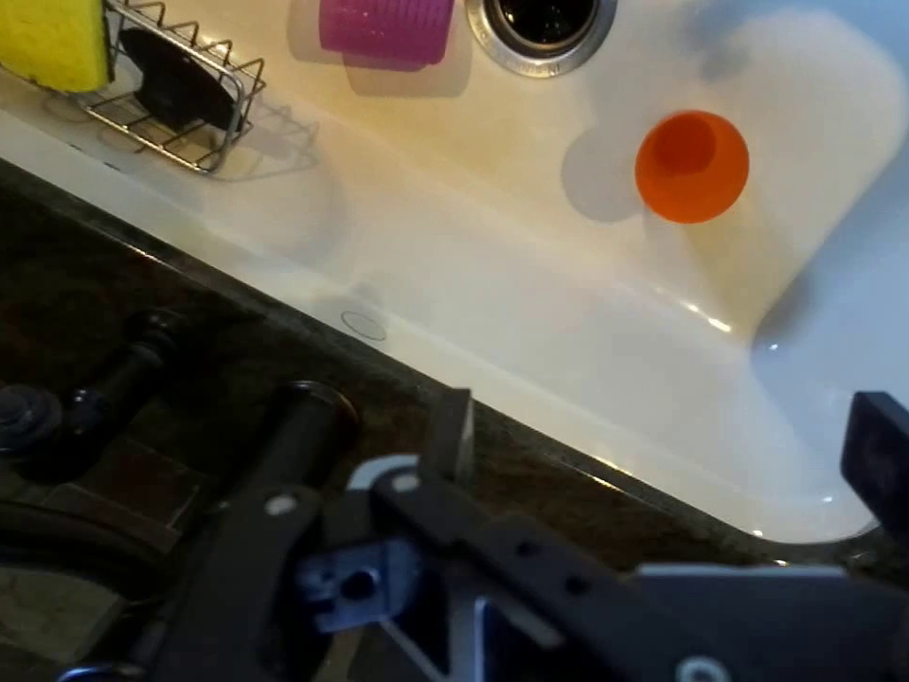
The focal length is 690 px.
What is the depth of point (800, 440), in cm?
53.1
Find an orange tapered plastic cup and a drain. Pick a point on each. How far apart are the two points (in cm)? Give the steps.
Orange tapered plastic cup: at (691, 162), depth ≈ 50.3 cm
Drain: at (540, 36), depth ≈ 53.3 cm
Gap in the image plane ≈ 15.1 cm
Depth gap = 53.3 − 50.3 = 3.0 cm
Distance = √(gap in the image plane² + depth gap²) = √(15.1² + 3.0²) = 15.4 cm
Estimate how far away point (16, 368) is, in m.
0.454
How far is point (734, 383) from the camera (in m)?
0.593
